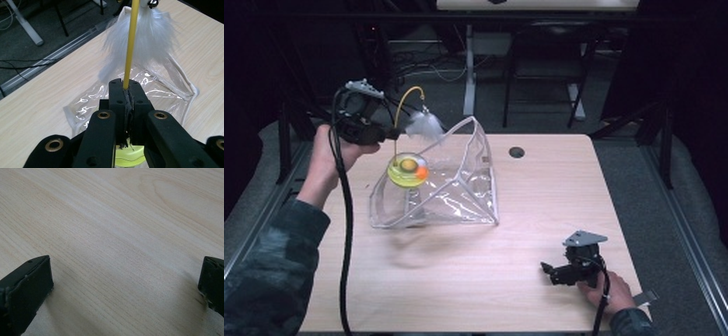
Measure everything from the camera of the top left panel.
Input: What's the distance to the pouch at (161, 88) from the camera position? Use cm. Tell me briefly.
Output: 41.9 cm from the camera.
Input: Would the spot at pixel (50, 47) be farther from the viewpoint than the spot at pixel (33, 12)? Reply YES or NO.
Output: NO
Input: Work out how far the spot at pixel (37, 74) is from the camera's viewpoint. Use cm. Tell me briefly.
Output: Close to 123.1 cm.
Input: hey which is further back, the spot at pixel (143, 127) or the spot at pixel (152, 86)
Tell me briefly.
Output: The spot at pixel (152, 86).
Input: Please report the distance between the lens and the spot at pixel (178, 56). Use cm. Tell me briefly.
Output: 47.1 cm or so.
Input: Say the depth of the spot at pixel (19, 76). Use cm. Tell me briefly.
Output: Close to 123.0 cm.
